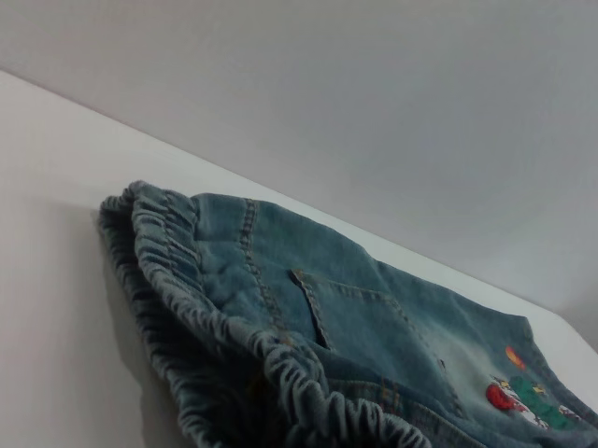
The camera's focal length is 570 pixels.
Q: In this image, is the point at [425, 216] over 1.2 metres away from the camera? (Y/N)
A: N.
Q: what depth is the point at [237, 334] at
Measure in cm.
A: Around 20.0 centimetres.
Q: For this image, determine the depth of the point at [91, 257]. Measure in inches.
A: Roughly 9.8 inches from the viewpoint.
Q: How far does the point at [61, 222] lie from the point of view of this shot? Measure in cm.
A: 25.5 centimetres from the camera.
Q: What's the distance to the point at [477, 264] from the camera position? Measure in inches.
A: The point at [477, 264] sits about 25.4 inches away.
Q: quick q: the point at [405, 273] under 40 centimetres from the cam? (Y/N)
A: N.
